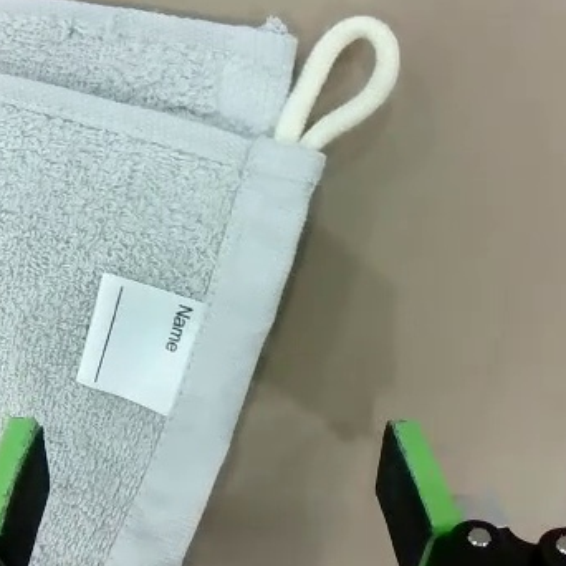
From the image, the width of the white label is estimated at three centimetres.
